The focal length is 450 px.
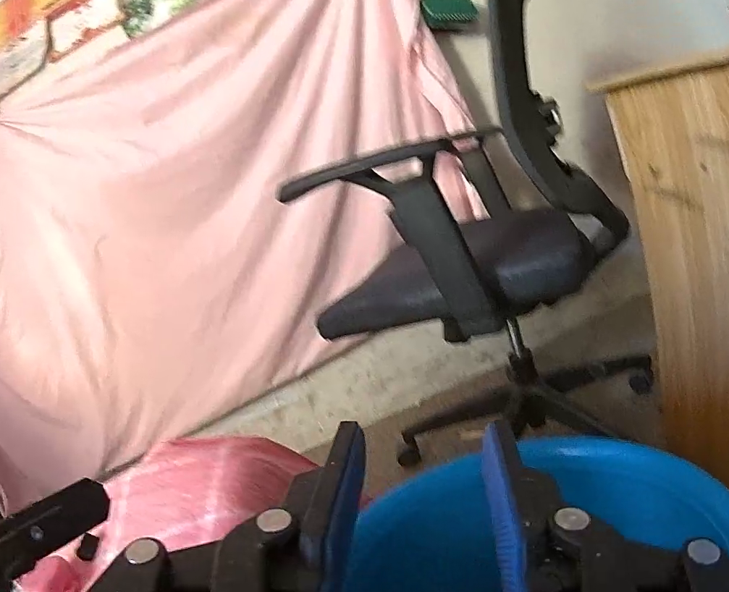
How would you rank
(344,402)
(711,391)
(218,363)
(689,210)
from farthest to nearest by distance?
1. (344,402)
2. (218,363)
3. (711,391)
4. (689,210)

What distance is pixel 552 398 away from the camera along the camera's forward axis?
30.21 inches

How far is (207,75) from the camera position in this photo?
3.394ft

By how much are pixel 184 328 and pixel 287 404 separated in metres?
0.373

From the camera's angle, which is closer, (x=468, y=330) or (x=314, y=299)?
(x=468, y=330)

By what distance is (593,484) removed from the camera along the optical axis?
10.21 inches

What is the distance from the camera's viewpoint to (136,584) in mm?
51

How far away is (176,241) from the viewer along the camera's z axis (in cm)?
110.8

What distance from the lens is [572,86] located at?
3.870ft

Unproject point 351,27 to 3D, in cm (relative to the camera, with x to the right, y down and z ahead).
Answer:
(-5.5, -71.9, 103.8)

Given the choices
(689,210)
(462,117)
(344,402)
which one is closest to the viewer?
(689,210)

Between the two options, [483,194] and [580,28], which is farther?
[580,28]

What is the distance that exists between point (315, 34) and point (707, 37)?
5.184 feet

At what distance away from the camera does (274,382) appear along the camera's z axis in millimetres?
1205

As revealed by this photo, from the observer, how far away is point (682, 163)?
1.402 feet

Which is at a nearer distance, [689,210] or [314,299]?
[689,210]

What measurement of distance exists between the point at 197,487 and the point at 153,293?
92.5cm

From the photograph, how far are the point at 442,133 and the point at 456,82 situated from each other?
0.479ft

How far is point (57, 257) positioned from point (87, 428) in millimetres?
507

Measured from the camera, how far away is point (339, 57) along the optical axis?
1060 mm

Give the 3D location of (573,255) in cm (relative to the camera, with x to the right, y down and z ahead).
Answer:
(28.1, -5.9, 55.4)

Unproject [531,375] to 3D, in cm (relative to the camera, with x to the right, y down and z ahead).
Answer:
(32.9, 15.5, 82.5)

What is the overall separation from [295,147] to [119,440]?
0.987 meters
